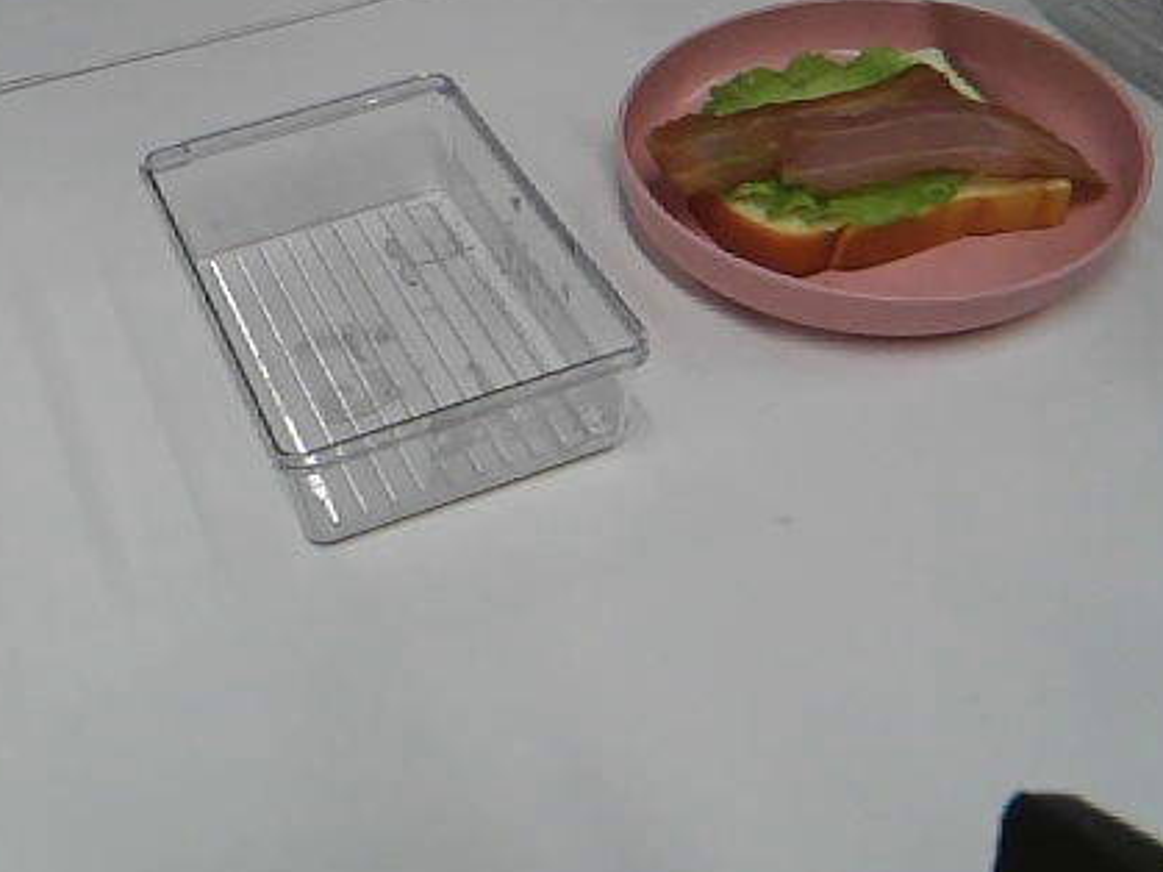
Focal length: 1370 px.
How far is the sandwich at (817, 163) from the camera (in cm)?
55.3
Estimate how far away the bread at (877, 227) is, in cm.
53.9
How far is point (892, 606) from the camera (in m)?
0.442
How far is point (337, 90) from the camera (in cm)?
65.9
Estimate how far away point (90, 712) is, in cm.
43.2
